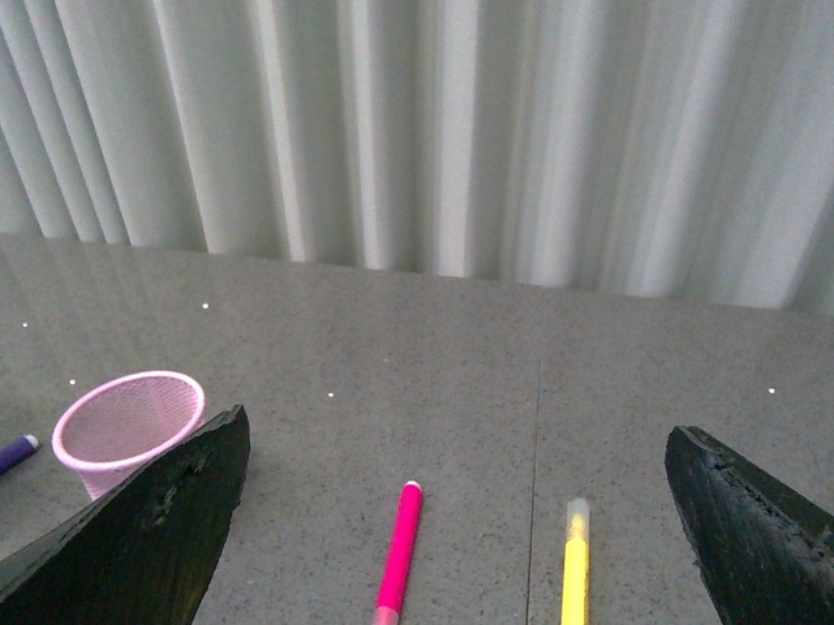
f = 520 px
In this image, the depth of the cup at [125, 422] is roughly 36.2 centimeters.
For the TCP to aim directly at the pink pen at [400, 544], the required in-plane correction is 1.9 centimeters left and 23.0 centimeters down.
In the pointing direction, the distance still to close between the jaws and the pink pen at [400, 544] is 14.5 centimeters.
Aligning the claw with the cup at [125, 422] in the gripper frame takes 21.4 centimeters left and 17.5 centimeters down.
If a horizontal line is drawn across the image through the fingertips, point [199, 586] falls below it.
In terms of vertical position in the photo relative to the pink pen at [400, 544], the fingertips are further up.
